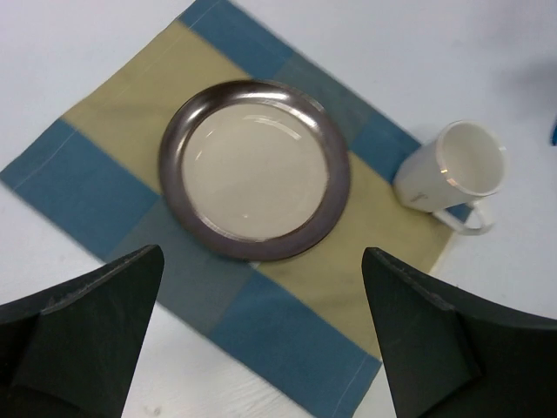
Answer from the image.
Input: What distance is the plate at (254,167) from the camera at?
Output: The depth is 40.9 centimeters.
Input: How much left-right adjustment before the fingers are lined up with the white cup?
Output: Estimate: 21.8 centimeters to the right.
Input: How far is it, along the gripper's heading, from the fingertips to the white cup?
Output: Looks like 20.9 centimeters.
Input: How far do the fingertips need to slide left or right to match up with the plate?
Output: Around 2.0 centimeters to the left.
